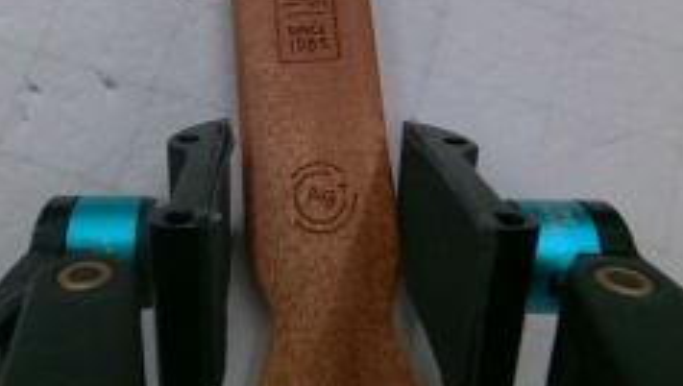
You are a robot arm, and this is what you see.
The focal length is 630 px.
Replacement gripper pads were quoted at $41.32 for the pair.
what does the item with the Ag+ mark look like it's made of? wood
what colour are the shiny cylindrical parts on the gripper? turquoise blue
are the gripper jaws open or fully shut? The jaws are open, with the engraved item between them.
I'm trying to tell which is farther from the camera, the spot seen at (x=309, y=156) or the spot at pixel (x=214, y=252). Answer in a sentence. The spot seen at (x=309, y=156) is further away.
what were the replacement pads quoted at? The pads were quoted at $41.32 for the pair.
